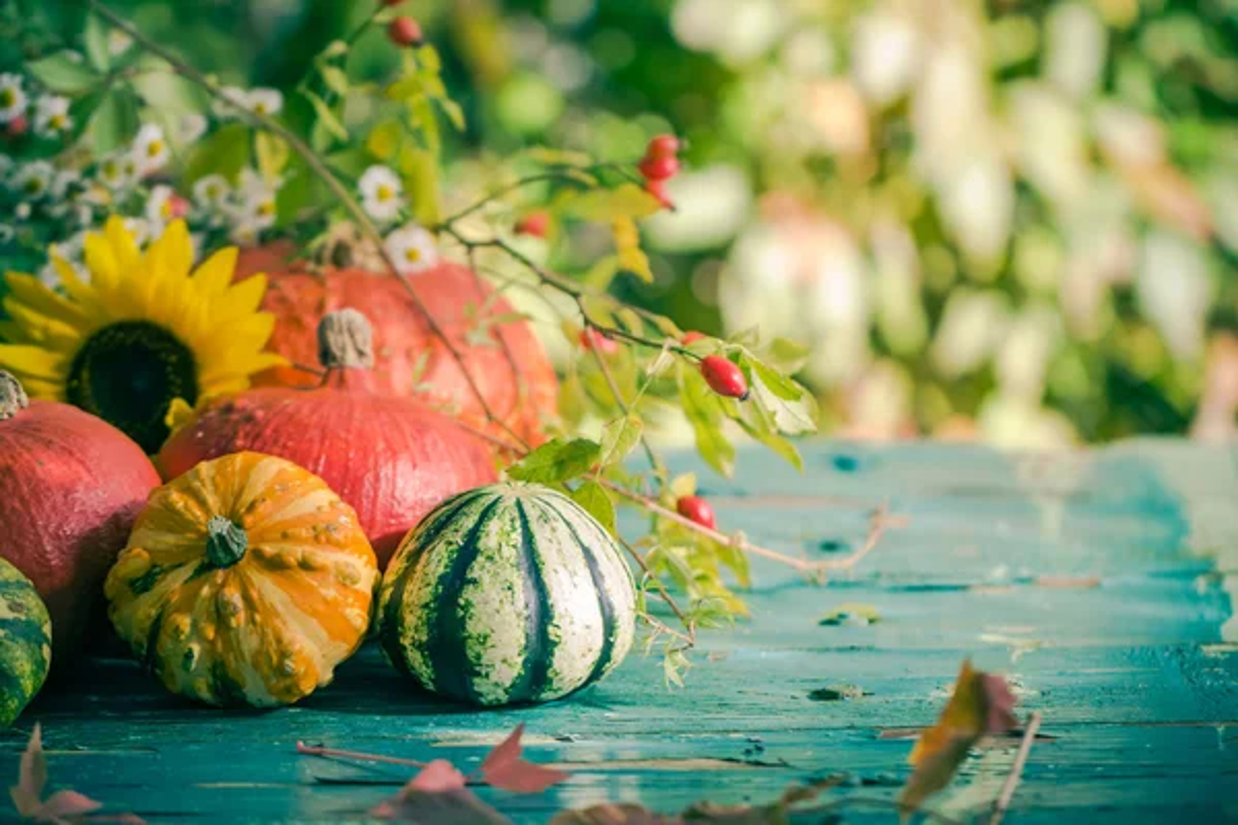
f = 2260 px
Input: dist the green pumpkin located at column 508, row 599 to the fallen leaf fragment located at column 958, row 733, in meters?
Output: The distance is about 0.187 meters.
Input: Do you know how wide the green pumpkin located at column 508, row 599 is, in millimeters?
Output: Roughly 95 millimeters.
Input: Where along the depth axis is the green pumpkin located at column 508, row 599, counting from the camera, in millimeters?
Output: Roughly 835 millimeters.
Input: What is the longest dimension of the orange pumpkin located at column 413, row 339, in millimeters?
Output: It's 166 millimeters long.
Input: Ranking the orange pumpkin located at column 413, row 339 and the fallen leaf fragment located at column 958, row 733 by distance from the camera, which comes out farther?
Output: It's the orange pumpkin.
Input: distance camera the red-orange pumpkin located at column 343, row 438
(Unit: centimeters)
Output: It's roughly 92.8 centimeters from the lens.
